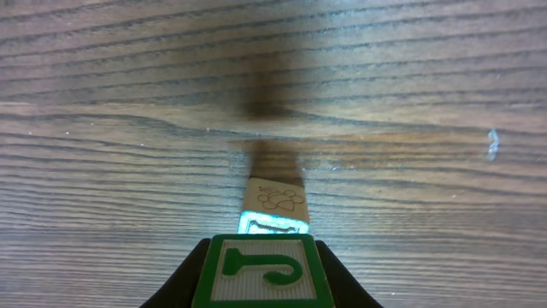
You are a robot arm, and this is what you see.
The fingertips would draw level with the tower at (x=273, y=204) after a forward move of 3.5 centimeters.
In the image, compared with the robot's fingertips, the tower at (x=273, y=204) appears higher.
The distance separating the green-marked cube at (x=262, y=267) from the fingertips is 2.3 centimeters.
